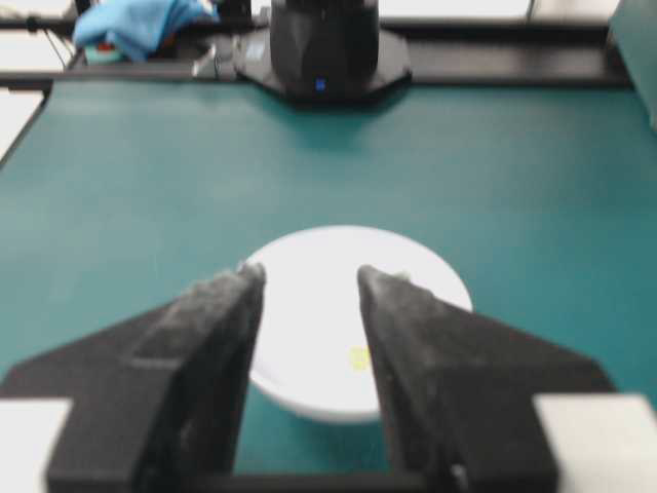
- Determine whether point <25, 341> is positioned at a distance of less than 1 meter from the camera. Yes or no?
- yes
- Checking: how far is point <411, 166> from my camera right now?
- 65.2 centimeters
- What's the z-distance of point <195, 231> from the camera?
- 56.7 centimeters
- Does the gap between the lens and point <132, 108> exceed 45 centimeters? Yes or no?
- yes
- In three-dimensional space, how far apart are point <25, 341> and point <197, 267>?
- 13.6 centimeters
